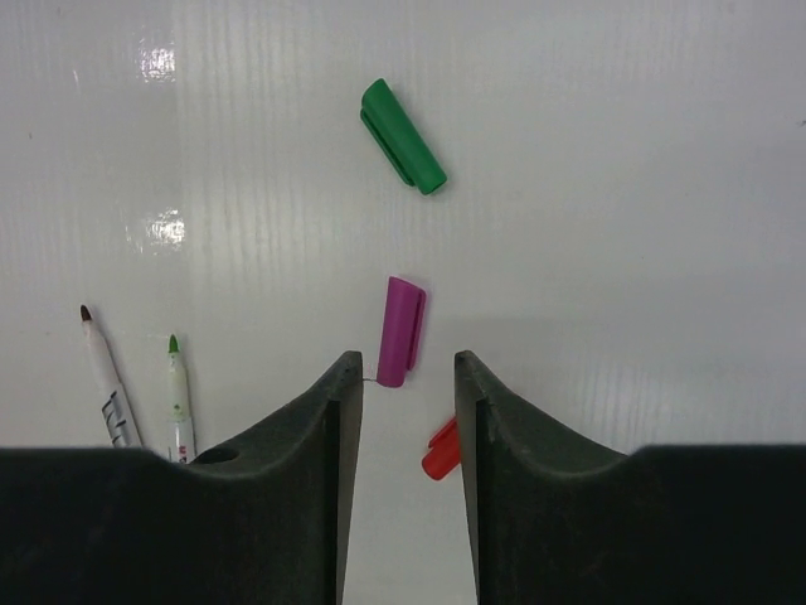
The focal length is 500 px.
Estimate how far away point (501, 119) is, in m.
0.175
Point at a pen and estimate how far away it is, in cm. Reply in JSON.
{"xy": [116, 410], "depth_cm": 21.0}
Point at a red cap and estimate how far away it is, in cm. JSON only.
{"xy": [443, 459], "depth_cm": 19.1}
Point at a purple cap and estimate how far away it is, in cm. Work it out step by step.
Location: (404, 296)
Edges: (394, 387), (408, 282)
Size in pixels = sqrt((408 - 394)**2 + (387 - 282)**2) = 106 px
True size ~ 4.1 cm
Depth = focal length * true size / size in pixels = 500 * 4.1 / 106 = 19.3 cm
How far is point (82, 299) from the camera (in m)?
0.209
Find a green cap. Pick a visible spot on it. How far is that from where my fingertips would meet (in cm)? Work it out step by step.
Where the fingertips would meet: at (407, 361), depth ~ 15.0 cm
Green cap: at (384, 116), depth ~ 17.1 cm
Forward = object depth - fingertip depth = 17.1 - 15.0 = 2.1 cm
Right of the fingertips ~ -0.8 cm
Down from the fingertips ~ -8.3 cm
Total distance = sqrt(forward**2 + right**2 + down**2) = sqrt(2.1**2 + (-0.8)**2 + (-8.3)**2) = 8.6 cm
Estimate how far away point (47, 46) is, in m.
0.193
